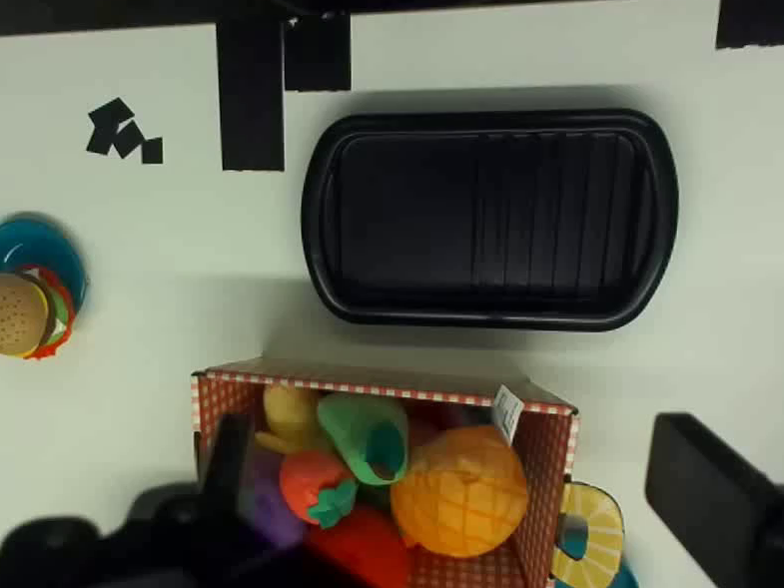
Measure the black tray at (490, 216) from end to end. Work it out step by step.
True size ≈ 25.9 cm
Edge pixels: (302, 220), (674, 220)
Size in pixels = 674 − 302 = 372 px
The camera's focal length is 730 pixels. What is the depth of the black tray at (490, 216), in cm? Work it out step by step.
Depth = focal length × true size / size in pixels = 730 × 25.9 / 372 = 50.8 cm
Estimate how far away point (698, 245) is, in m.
0.525
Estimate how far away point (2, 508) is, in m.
0.737
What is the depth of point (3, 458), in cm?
71.7
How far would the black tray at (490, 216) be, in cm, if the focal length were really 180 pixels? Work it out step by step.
Depth = focal length × true size / size in pixels = 180 × 25.9 / 372 = 12.5 cm
